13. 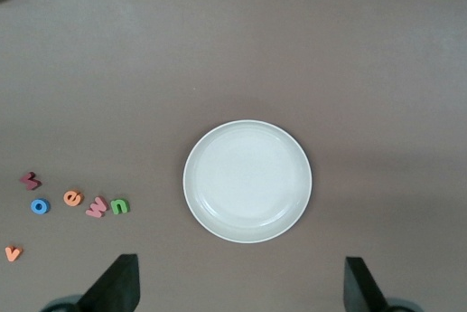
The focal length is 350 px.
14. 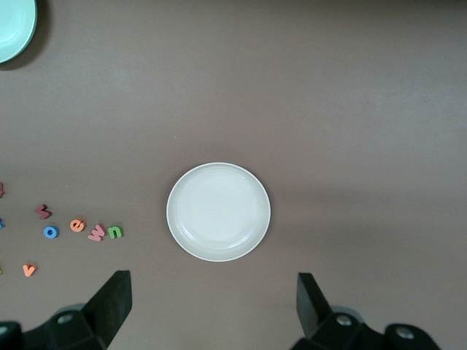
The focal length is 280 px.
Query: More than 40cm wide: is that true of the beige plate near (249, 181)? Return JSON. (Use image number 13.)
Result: {"estimate": false}
